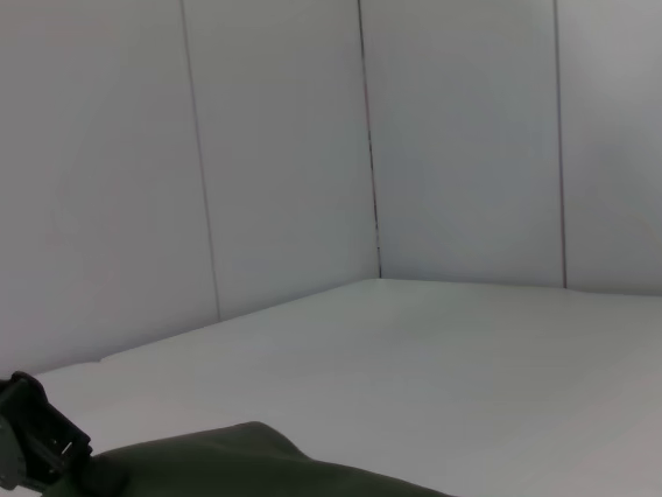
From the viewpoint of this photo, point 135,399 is 75.0 centimetres away.
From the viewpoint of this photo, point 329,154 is 127.1 centimetres away.
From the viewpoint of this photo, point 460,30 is 115.3 centimetres away.
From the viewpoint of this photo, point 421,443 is 56.1 centimetres away.
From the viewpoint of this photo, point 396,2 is 123.6 centimetres away.
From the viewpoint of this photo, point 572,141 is 104.4 centimetres away.
